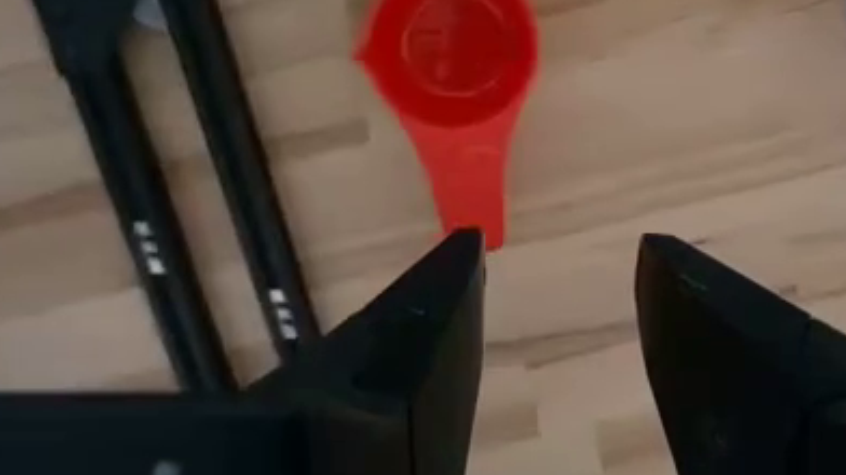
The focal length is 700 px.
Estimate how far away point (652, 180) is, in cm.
36.2
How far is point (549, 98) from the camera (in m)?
0.353
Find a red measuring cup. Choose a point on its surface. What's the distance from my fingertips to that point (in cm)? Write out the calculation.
Where the fingertips would meet: pixel (572, 266), depth: about 11.0 cm
Red measuring cup: pixel (447, 50), depth: about 34.2 cm
Ahead = object depth - fingertip depth = 34.2 - 11.0 = 23.2 cm
Right of the fingertips: about -4.0 cm
Down from the fingertips: about -6.5 cm
Total distance = sqrt(ahead^2 + right^2 + down^2) = sqrt(23.2^2 + (-4.0)^2 + (-6.5)^2) = 24.4 cm
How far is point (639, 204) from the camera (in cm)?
36.5
